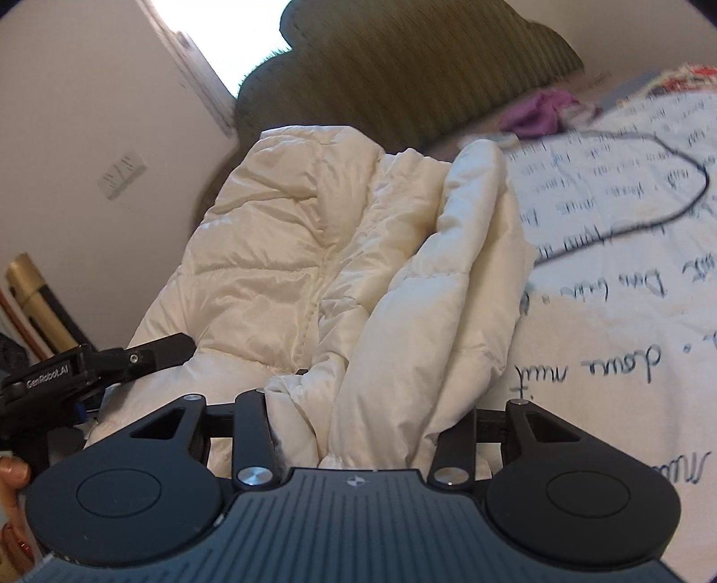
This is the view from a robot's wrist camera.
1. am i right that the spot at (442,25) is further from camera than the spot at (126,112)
Yes.
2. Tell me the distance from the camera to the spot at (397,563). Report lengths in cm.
3.7cm, roughly.
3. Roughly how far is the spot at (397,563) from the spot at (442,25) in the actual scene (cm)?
It's about 149.0cm.
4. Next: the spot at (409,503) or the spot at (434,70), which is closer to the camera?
It looks like the spot at (409,503) is nearer.
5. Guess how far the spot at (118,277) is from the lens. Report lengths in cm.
Roughly 95.2cm.
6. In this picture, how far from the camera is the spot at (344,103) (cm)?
About 97.4cm.
